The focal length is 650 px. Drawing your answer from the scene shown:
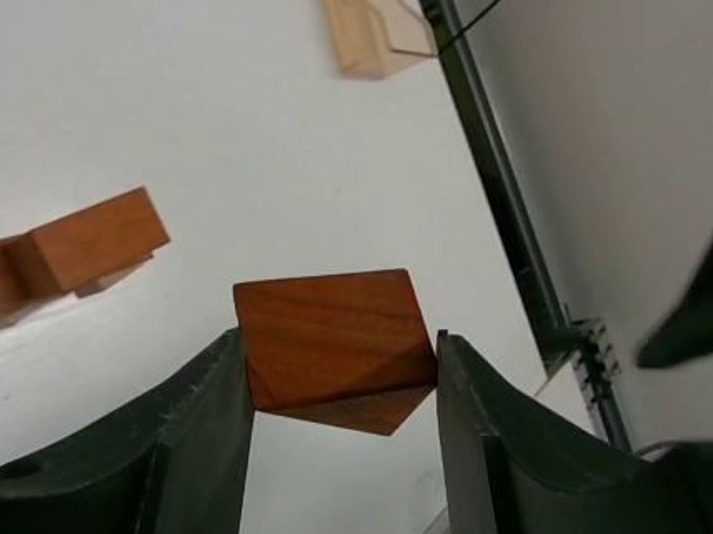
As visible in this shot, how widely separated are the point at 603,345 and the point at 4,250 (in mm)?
865

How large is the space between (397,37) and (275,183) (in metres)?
0.194

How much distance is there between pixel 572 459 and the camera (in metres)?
0.073

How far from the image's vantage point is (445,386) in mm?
124

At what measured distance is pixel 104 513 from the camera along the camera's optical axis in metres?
0.067

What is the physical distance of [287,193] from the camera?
54.3 centimetres

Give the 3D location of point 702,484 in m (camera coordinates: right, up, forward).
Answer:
(0.018, -0.011, 0.033)

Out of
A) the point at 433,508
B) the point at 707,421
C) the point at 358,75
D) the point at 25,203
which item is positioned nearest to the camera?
the point at 25,203

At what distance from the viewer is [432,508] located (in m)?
0.601

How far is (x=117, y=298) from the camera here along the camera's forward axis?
41.6cm

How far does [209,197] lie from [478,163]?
58.8 cm

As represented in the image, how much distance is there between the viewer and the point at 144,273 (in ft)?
1.421

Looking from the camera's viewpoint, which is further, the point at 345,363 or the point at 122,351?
the point at 122,351

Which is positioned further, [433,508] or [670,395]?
[670,395]

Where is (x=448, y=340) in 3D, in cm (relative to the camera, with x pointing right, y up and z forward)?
(1.9, -1.5, 13.4)

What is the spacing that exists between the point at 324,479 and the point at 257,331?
40.6 centimetres

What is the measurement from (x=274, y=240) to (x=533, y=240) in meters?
0.579

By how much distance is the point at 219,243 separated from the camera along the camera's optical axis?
0.483 m

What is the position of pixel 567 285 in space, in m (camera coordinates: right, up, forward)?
(0.324, -0.028, 0.993)

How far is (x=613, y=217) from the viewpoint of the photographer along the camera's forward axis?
3.012 ft

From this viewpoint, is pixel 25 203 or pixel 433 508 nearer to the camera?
pixel 25 203

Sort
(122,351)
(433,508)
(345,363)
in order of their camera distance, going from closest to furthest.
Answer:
(345,363) < (122,351) < (433,508)

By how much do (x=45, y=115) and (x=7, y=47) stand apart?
0.044 m
